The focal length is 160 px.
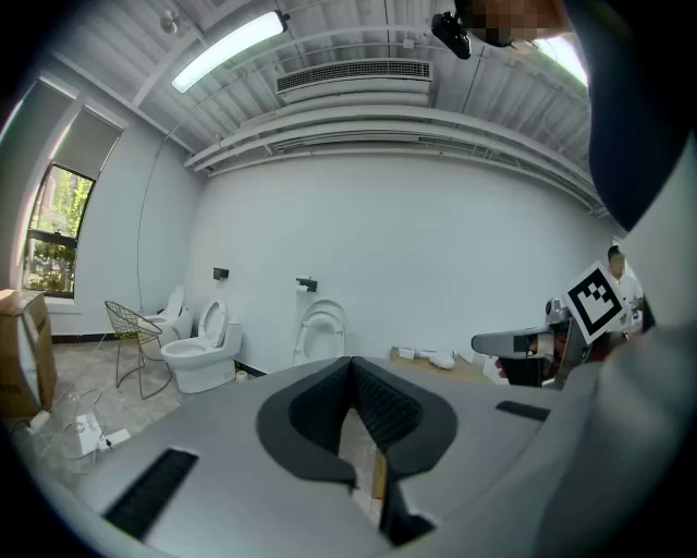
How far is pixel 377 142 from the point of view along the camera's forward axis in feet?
4.674

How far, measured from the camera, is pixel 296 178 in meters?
1.603

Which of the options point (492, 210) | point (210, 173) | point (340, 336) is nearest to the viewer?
point (340, 336)

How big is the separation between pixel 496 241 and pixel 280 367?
2.411 meters

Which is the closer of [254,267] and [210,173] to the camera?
[254,267]

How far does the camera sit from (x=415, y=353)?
1.099 m

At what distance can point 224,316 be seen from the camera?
123.7 cm

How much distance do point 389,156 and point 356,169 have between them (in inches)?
14.86

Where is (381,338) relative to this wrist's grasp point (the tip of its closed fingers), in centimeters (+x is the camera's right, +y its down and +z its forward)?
(25.5, 44.8, 121.5)

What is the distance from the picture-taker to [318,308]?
4.002 feet

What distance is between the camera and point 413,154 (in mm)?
1421

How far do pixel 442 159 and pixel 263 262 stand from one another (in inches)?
85.08

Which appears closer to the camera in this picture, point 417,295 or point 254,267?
point 417,295

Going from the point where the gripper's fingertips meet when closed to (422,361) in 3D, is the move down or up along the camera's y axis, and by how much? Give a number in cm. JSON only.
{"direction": "down", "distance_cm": 53.5}

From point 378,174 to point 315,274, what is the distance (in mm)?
1152

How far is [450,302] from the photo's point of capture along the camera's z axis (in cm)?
126.2

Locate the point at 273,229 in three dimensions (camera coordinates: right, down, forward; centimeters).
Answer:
(-79.6, -51.5, 158.5)

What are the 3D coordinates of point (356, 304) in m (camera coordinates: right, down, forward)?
(0.053, 0.219, 1.383)

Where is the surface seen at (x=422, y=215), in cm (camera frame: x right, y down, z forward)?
(64.5, -57.4, 136.2)

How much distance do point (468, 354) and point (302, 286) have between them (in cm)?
157.8

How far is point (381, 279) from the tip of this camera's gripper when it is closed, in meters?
1.286

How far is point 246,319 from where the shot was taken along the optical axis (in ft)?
5.082

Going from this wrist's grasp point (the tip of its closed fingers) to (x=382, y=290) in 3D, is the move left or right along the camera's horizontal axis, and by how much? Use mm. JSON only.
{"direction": "right", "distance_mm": 264}

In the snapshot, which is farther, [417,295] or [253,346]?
[253,346]

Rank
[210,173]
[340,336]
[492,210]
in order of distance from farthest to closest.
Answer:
[210,173], [492,210], [340,336]

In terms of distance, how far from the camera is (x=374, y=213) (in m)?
1.431

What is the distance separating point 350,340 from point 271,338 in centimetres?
78.6
